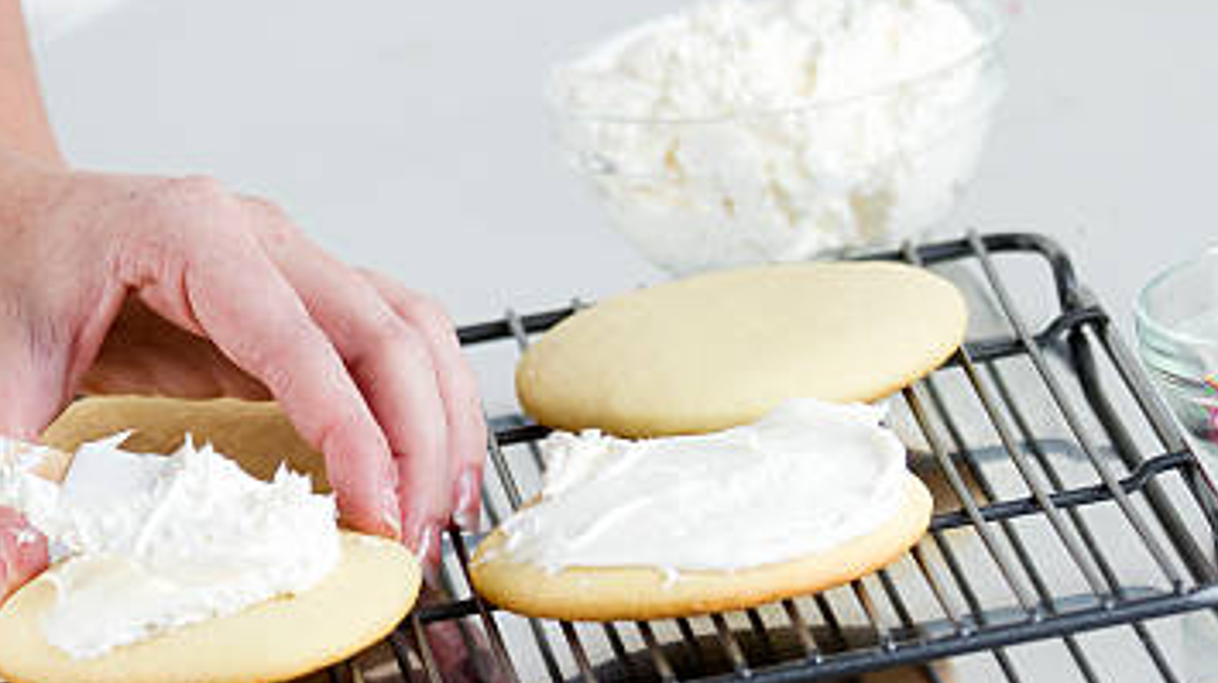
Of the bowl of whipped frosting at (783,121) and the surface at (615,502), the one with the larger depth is the bowl of whipped frosting at (783,121).
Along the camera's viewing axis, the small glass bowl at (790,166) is 93.1 cm out.
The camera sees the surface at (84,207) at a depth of 85.8 cm.
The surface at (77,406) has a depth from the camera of 86.6 cm.
